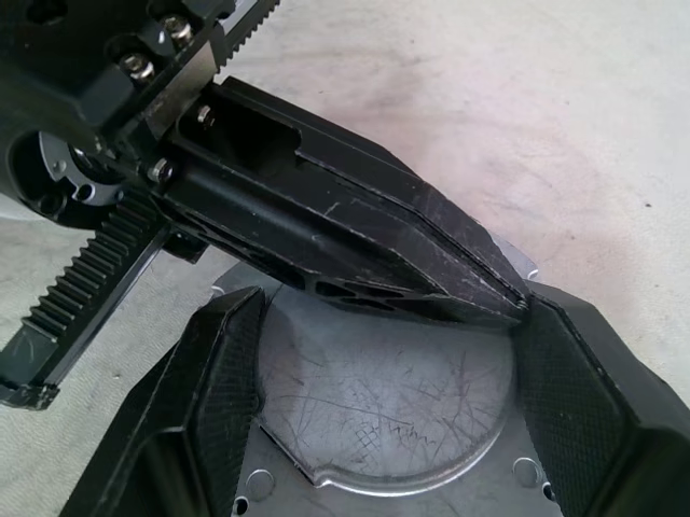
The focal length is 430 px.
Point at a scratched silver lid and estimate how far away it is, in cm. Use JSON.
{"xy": [386, 408], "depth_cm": 8.6}
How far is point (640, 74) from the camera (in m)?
0.195
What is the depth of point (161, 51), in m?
0.070
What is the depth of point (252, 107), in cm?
8.4
